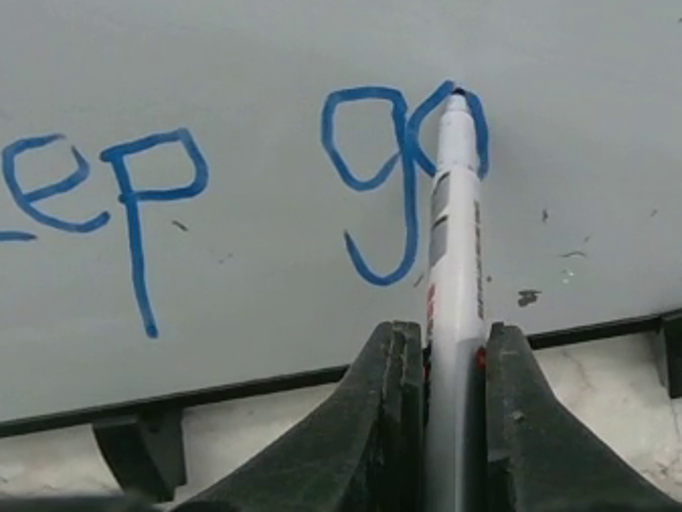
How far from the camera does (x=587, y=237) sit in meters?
0.222

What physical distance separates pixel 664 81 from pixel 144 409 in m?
0.170

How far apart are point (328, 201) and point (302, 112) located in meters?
0.025

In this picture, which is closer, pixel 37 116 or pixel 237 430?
pixel 37 116

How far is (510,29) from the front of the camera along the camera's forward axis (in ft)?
0.621

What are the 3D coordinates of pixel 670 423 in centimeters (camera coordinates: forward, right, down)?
(25.7, 10.0, 5.2)

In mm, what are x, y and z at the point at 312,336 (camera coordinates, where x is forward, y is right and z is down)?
(247, -7, 22)

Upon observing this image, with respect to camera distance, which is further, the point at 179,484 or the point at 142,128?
the point at 179,484

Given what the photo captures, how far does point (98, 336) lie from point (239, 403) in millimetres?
52

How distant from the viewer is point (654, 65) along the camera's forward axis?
0.191 m

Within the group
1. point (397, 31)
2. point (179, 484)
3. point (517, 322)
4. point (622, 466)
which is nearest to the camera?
point (622, 466)

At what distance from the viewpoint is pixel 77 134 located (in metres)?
0.212

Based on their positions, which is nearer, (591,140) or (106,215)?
(591,140)

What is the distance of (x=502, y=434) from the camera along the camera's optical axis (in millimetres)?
93

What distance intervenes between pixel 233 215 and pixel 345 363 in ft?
0.186

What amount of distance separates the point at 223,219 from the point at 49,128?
0.044 metres

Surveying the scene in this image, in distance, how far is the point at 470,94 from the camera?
199 millimetres

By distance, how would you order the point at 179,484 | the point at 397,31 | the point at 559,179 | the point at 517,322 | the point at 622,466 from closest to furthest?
the point at 622,466 → the point at 397,31 → the point at 559,179 → the point at 517,322 → the point at 179,484

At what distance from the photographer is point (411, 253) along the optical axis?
0.228 meters

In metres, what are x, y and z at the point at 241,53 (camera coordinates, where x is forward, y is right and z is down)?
(0.197, -0.021, -0.044)

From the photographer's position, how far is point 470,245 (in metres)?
0.159

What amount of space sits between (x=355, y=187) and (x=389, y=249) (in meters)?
0.021

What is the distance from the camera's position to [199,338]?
0.249 metres
